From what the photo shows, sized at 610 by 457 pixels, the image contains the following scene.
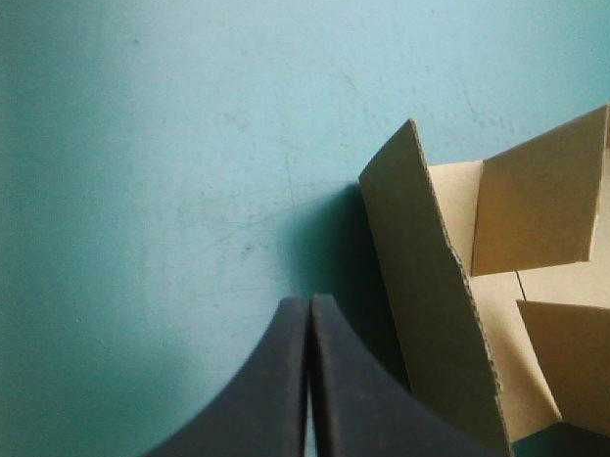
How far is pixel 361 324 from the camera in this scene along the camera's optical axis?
294 millimetres

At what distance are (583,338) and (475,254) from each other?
8.0 cm

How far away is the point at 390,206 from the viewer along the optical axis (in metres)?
0.274

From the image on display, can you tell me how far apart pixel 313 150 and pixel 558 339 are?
0.184 m

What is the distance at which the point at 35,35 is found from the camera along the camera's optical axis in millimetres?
271

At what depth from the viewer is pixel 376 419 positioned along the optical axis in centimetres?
6.9

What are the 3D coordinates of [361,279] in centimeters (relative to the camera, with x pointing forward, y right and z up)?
(30.2, 3.5, -3.2)

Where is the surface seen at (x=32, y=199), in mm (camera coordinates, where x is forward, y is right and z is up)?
(249, -139, 15)

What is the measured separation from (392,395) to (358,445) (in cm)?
1.6

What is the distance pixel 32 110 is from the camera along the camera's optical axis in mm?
260

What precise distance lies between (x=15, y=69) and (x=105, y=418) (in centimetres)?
18.9

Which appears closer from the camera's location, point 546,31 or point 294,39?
point 294,39

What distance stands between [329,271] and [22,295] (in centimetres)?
16.2

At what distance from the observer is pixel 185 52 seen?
0.988 feet

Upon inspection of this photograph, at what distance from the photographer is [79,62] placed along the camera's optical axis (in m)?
0.276

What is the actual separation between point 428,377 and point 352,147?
151 mm

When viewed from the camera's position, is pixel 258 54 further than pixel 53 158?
Yes

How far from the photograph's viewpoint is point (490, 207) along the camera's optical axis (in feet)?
1.050

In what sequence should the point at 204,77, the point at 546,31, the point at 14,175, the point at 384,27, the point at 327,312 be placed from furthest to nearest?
the point at 546,31 → the point at 384,27 → the point at 204,77 → the point at 14,175 → the point at 327,312

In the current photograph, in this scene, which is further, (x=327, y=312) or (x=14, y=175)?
(x=14, y=175)

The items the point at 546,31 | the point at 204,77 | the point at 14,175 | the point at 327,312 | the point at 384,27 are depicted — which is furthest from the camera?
the point at 546,31

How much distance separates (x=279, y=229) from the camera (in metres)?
0.292

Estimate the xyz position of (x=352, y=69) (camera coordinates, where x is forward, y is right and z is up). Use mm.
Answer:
(343, 34, 114)
